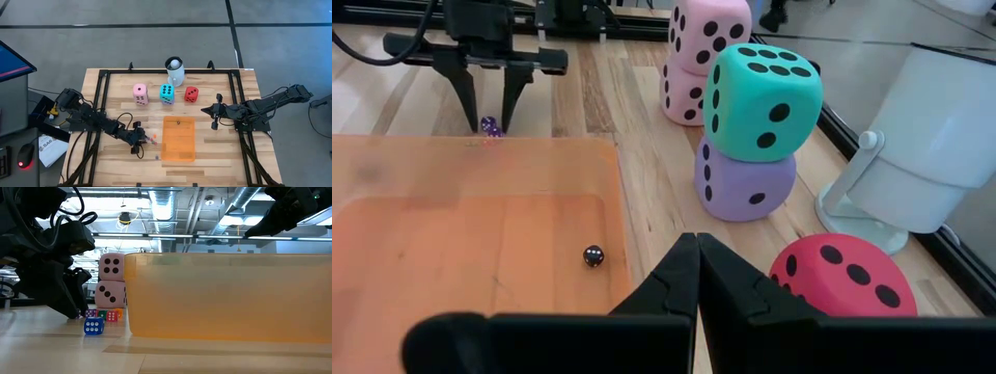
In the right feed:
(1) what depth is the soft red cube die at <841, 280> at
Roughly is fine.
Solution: Around 24 centimetres.
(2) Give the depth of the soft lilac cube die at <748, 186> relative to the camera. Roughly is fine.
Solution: Around 32 centimetres.
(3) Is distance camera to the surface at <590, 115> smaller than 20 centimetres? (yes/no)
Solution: No.
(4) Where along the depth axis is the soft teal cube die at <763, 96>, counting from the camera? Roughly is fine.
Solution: Around 26 centimetres.
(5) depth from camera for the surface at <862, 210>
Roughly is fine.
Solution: Around 33 centimetres.
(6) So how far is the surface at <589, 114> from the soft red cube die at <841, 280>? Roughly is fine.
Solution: Around 36 centimetres.
